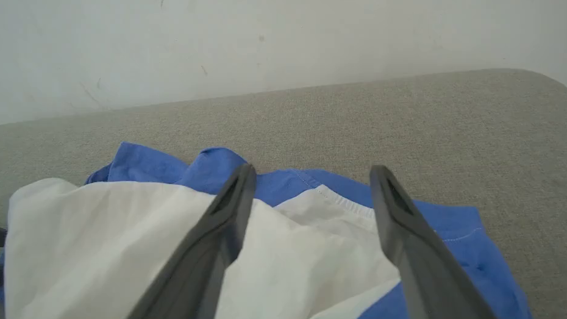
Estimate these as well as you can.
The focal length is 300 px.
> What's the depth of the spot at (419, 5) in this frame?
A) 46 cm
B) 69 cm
A
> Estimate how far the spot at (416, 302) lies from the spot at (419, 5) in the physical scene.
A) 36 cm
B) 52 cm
B
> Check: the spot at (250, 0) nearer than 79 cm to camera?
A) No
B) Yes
B
